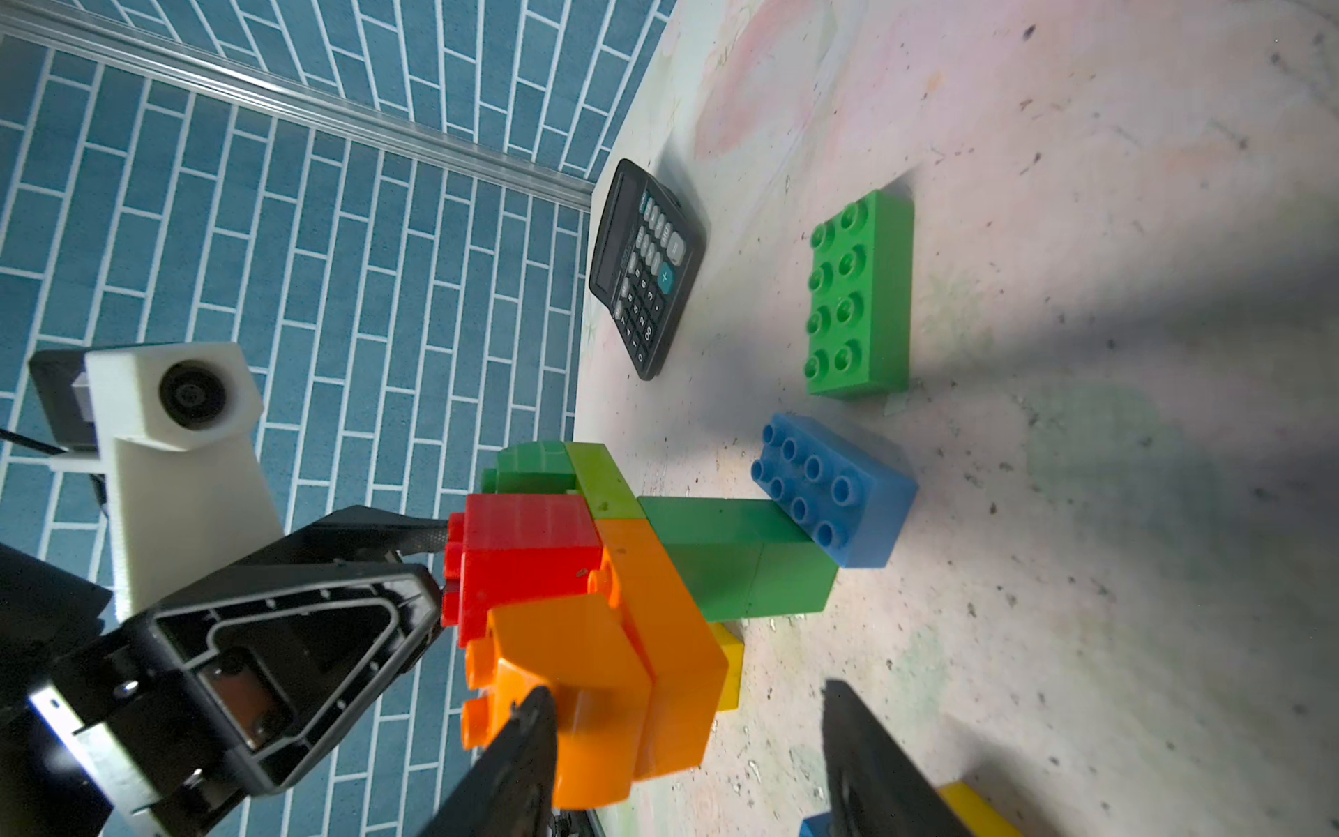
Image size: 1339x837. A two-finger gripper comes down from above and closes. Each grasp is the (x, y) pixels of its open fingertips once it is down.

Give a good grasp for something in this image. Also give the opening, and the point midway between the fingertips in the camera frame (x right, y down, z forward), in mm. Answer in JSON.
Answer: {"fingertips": [[802, 363], [960, 318]], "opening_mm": 74, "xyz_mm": [71, -31, 177]}

